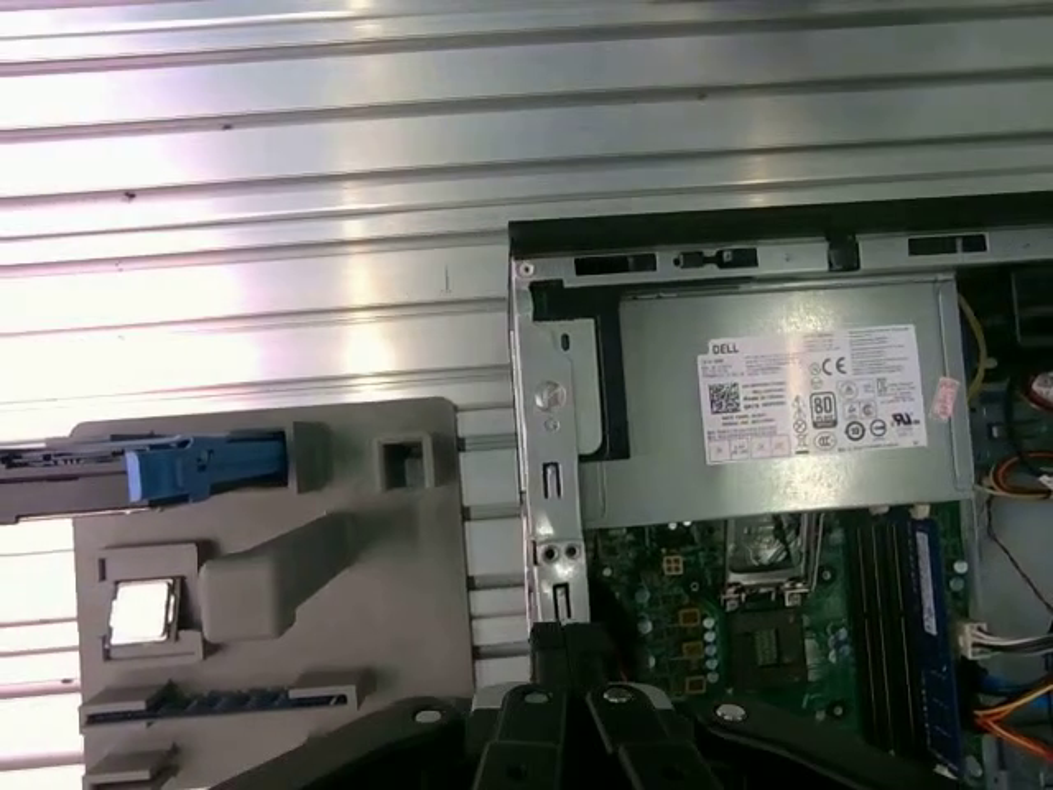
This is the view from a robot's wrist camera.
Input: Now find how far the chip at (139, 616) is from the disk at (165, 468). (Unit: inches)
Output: 7.4in
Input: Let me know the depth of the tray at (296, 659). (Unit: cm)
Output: 36.2cm
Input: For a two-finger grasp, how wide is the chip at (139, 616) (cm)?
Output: 3.6cm
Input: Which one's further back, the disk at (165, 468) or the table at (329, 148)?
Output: The table
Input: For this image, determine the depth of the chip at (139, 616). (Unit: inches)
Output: 13.9in
